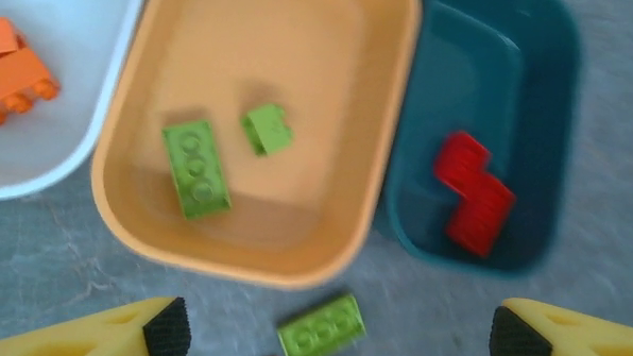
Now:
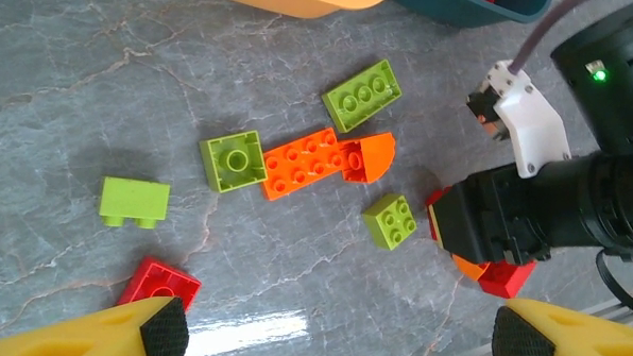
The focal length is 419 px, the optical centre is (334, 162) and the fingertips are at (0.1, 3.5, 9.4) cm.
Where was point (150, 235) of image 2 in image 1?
out of view
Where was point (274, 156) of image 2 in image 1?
out of view
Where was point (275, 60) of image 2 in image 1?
[235, 290]
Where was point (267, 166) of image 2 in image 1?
out of view
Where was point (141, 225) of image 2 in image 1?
out of view
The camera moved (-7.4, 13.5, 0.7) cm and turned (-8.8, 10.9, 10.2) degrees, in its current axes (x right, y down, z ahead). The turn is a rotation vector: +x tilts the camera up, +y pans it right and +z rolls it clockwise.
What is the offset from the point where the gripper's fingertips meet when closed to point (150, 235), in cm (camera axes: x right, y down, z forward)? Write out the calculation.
In image 1: out of view, so can't triangulate
Depth ≈ 24.5 cm
Right of the camera = (x − centre x) × depth / focal length = (150 − 334) × 24.5 / 419 = -10.8 cm
Down from the camera = (y − centre y) × depth / focal length = (235 − 162) × 24.5 / 419 = 4.3 cm
From the fingertips = (right, down, depth) − fingertips = (-10.8, 4.3, 24.5) − (0.1, 3.5, 9.4) = (-10.9, 0.8, 15.1) cm
Between the fingers? no
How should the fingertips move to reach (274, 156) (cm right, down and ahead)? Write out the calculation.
In image 1: out of view, so can't triangulate
Depth ≈ 27.3 cm
Right of the camera = (x − centre x) × depth / focal length = (274 − 334) × 27.3 / 419 = -3.9 cm
Down from the camera = (y − centre y) × depth / focal length = (156 − 162) × 27.3 / 419 = -0.4 cm
From the fingertips = (right, down, depth) − fingertips = (-3.9, -0.4, 27.3) − (0.1, 3.5, 9.4) = (-4.0, -3.9, 17.9) cm
Between the fingers? no
